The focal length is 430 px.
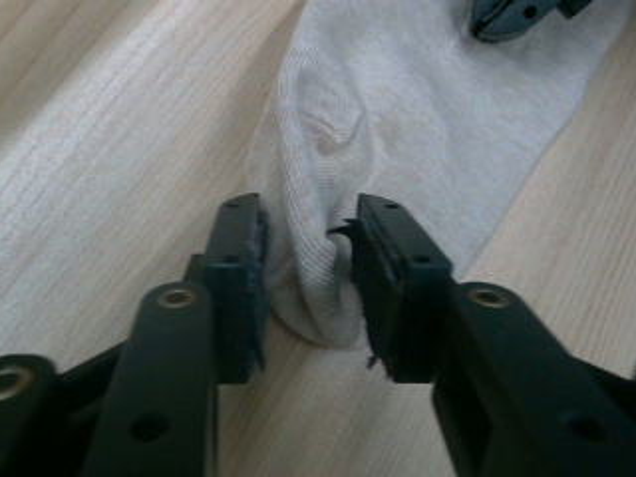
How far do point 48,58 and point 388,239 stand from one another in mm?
96

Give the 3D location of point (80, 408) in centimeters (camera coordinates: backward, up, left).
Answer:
(-5.9, -2.5, 3.4)

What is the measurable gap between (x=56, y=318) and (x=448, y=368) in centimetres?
8.5

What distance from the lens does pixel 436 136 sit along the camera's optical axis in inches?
5.04

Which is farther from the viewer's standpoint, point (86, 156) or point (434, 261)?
point (86, 156)

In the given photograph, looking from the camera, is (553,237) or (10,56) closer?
(10,56)

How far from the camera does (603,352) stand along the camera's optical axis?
13.3 cm

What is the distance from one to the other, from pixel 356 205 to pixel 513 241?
54 mm

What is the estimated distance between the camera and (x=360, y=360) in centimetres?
11.3

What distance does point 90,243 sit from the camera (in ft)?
0.326

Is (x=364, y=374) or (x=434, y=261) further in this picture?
(x=364, y=374)

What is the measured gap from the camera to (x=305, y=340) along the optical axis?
10.6 centimetres

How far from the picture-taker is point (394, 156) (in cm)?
11.5

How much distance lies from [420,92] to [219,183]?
0.195 feet

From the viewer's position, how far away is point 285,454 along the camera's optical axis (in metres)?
0.104

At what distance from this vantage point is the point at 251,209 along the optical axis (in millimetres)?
92

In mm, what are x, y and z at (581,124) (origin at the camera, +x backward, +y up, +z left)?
(-147, 37, -85)

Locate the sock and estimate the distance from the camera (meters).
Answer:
(414, 110), 0.118 meters
